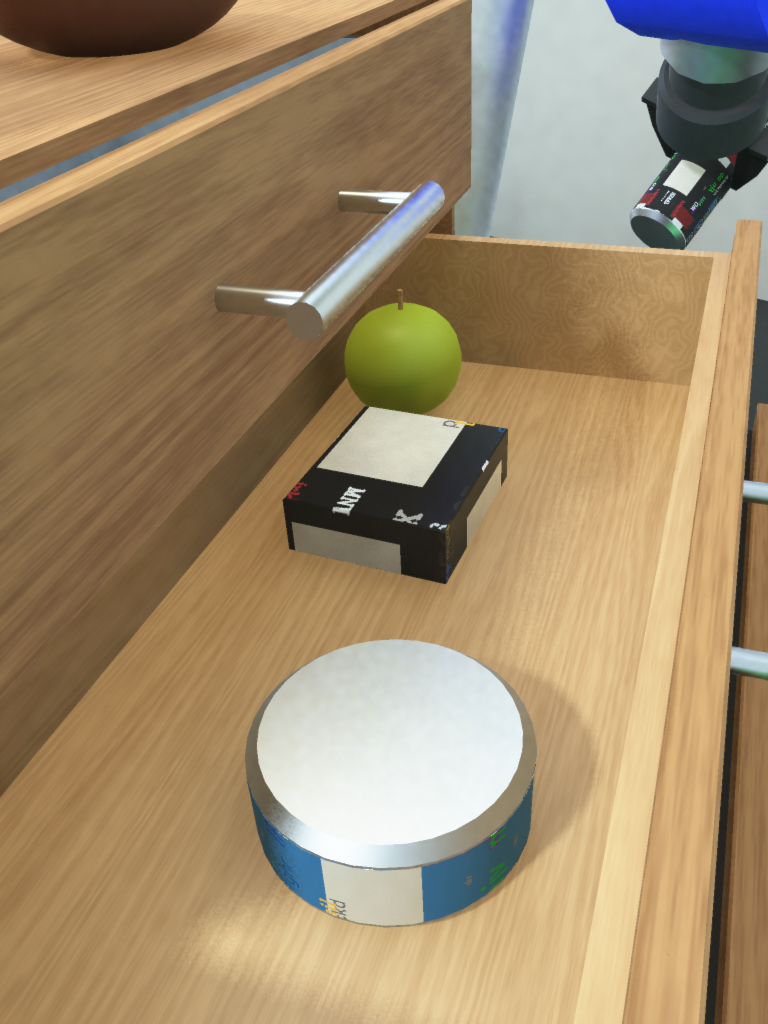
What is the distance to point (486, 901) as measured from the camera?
0.860 ft

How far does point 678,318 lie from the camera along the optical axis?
0.487 m

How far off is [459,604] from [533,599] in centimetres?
2.9

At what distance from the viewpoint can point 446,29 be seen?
41.6cm

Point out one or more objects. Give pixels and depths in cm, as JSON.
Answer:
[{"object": "can", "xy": [392, 781], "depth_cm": 25.5}]

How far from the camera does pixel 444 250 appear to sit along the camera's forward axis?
0.510 metres

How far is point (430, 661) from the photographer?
11.50 inches

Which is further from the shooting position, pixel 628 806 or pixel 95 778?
pixel 95 778

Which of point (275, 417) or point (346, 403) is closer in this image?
point (275, 417)

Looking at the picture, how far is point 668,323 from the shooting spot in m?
0.490

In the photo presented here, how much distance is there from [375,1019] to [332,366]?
0.347m

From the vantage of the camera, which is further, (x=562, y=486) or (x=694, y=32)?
(x=694, y=32)

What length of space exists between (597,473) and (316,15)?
230 millimetres

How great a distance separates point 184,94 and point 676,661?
195 millimetres

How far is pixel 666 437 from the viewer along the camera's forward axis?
46.3 cm

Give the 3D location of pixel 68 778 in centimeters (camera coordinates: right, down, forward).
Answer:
(-10.4, 8.8, 30.5)

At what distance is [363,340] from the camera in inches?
18.25

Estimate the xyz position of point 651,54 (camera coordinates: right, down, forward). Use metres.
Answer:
(0.832, -1.423, 2.886)
